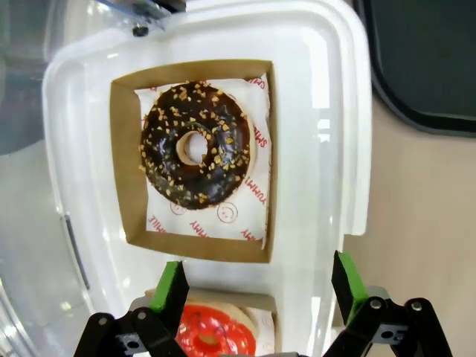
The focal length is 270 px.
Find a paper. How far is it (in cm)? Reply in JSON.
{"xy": [239, 219], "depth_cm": 22.3}
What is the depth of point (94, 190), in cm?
26.0
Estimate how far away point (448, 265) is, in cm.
19.2
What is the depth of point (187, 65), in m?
0.178
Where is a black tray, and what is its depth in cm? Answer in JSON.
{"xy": [422, 40], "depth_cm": 15.6}
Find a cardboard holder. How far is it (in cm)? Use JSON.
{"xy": [124, 105], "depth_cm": 20.5}
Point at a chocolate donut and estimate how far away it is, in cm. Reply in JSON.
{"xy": [192, 107], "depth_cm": 17.8}
